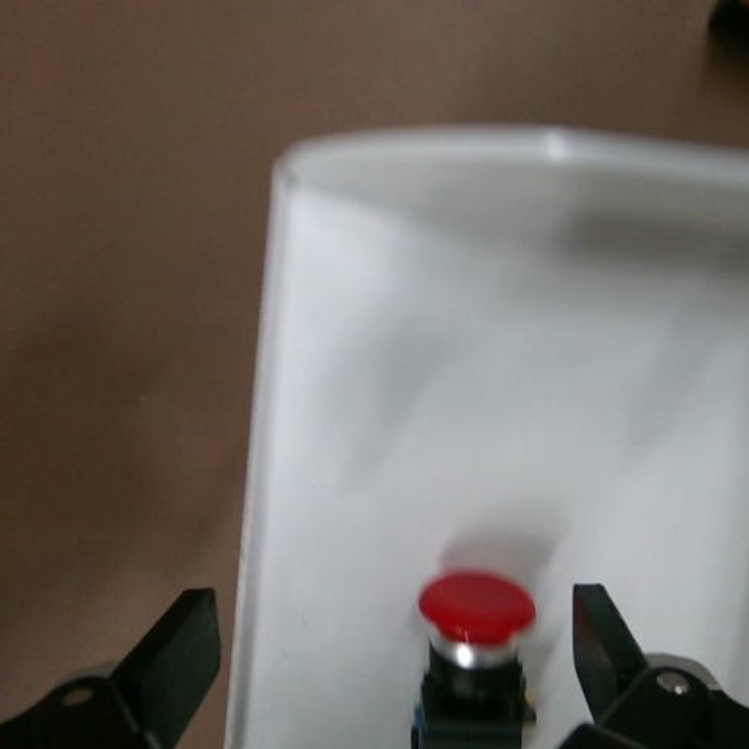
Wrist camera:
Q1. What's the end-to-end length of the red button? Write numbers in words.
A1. Two inches.

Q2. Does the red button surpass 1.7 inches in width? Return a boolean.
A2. False

